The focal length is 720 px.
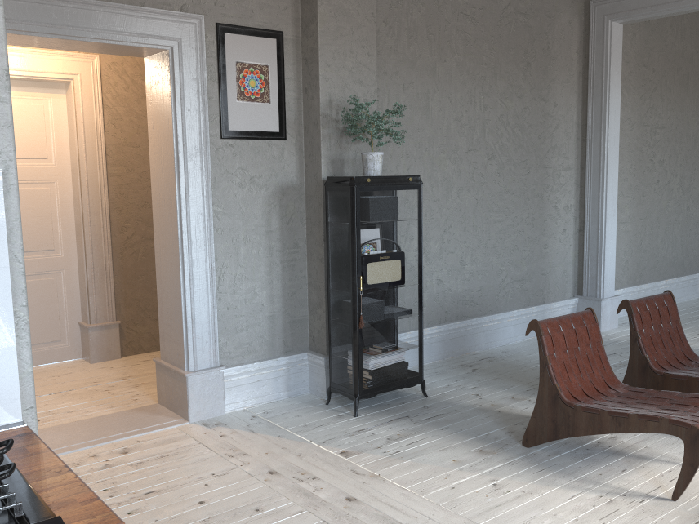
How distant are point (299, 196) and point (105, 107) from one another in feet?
6.62

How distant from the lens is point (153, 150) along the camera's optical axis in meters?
4.50

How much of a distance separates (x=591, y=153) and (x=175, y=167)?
3903 millimetres

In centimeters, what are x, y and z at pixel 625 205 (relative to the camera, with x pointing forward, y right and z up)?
(710, 277, 57)

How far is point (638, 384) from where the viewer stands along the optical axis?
4.23m

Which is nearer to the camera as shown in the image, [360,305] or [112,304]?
[360,305]

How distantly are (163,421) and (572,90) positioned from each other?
4467 millimetres

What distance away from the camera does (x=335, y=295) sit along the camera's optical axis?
453cm

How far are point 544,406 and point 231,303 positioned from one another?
2003mm

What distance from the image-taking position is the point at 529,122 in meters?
6.10

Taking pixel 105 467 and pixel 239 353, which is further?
pixel 239 353

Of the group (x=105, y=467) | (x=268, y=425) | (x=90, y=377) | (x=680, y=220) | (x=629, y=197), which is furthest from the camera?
(x=680, y=220)

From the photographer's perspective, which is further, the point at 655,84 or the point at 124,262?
the point at 655,84

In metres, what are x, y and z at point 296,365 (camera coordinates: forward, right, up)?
(4.86, -0.36, -0.69)

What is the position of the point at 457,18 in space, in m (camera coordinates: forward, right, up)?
(5.49, 0.83, 1.86)

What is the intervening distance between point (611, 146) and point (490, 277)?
5.58 ft

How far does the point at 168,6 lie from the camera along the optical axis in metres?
4.16

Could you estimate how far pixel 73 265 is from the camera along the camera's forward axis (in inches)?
233

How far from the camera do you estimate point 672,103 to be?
293 inches

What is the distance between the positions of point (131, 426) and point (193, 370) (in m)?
0.47

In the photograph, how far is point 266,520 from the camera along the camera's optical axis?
10.3 ft

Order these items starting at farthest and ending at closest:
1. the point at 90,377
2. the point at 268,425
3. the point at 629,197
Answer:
1. the point at 629,197
2. the point at 90,377
3. the point at 268,425

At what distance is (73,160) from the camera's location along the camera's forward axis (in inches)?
228
